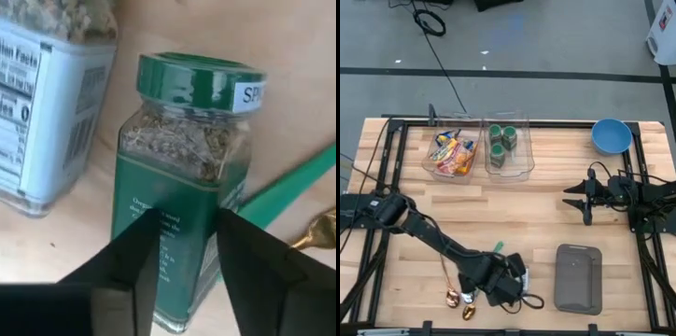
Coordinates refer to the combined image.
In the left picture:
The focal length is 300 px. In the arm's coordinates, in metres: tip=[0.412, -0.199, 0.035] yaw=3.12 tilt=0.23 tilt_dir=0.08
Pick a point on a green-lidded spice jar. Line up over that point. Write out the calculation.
Green-lidded spice jar: at (183, 178)
Spot straight below the gripper: (190, 223)
Error right in the image ≈ -0.001 m
Error up in the image ≈ 0.021 m
Image right, in the arm's axes = (cos(yaw), sin(yaw)) = (cos(3.12), sin(3.12)) = (-1.000, 0.022)
Image up, in the arm's axes = (-sin(yaw), cos(yaw)) = (-0.022, -1.000)
Move = error right · image right + error up · image up = -0.001 · (-1.000, 0.022) + 0.021 · (-0.022, -1.000) = (0.001, -0.021) m
New position = tip + move = (0.412, -0.199) + (0.001, -0.021) = (0.413, -0.220) m
Distance to move = √(0.001² + (-0.021)²) = 0.021 m
Already lined up (within 0.02 m)? 0.021 ≥ 0.02, so no
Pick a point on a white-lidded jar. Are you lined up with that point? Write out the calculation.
White-lidded jar: at (34, 103)
Spot straight below the gripper: (190, 223)
Error right in the image ≈ -0.054 m
Error up in the image ≈ 0.043 m
Image right, in the arm's axes = (cos(yaw), sin(yaw)) = (cos(3.12), sin(3.12)) = (-1.000, 0.022)
Image up, in the arm's axes = (-sin(yaw), cos(yaw)) = (-0.022, -1.000)
Move = error right · image right + error up · image up = -0.054 · (-1.000, 0.022) + 0.043 · (-0.022, -1.000) = (0.053, -0.044) m
New position = tip + move = (0.412, -0.199) + (0.053, -0.044) = (0.465, -0.243) m
Distance to move = √(0.053² + (-0.044)²) = 0.069 m
Lined up (within 0.02 m)? 0.069 ≥ 0.02, so no
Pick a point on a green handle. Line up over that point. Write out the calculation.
Green handle: at (328, 159)
Spot straight below the gripper: (190, 223)
Error right in the image ≈ 0.054 m
Error up in the image ≈ 0.014 m
Image right, in the arm's axes = (cos(yaw), sin(yaw)) = (cos(3.12), sin(3.12)) = (-1.000, 0.022)
Image up, in the arm's axes = (-sin(yaw), cos(yaw)) = (-0.022, -1.000)
Move = error right · image right + error up · image up = 0.054 · (-1.000, 0.022) + 0.014 · (-0.022, -1.000) = (-0.054, -0.013) m
New position = tip + move = (0.412, -0.199) + (-0.054, -0.013) = (0.358, -0.212) m
Distance to move = √((-0.054)² + (-0.013)²) = 0.056 m
Already lined up (within 0.02 m)? 0.056 ≥ 0.02, so no
